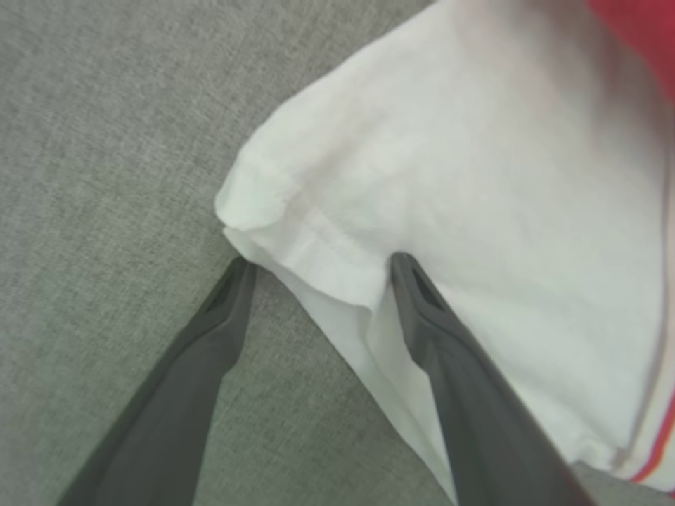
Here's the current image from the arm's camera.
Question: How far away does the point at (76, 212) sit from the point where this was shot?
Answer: About 8.1cm.

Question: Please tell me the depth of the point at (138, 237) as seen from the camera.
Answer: About 8.3cm.

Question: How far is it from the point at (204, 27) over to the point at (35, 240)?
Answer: About 7.0cm.

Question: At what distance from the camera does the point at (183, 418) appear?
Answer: About 6.2cm.

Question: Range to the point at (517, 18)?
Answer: About 8.9cm.

